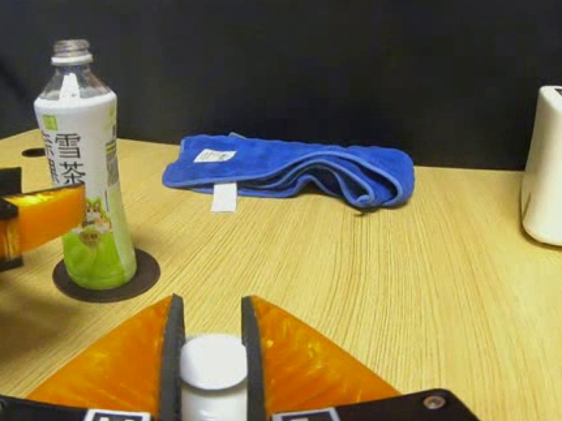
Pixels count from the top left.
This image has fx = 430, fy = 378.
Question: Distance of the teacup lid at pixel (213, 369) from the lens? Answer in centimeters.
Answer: 12.0 centimeters

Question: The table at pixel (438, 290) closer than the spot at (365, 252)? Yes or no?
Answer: yes

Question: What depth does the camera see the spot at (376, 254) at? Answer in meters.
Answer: 0.406 meters

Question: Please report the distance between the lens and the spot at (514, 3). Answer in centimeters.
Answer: 42.6 centimeters

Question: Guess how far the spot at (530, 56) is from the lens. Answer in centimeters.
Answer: 46.3 centimeters

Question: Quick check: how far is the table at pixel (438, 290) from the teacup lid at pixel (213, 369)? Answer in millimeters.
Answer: 271 millimeters

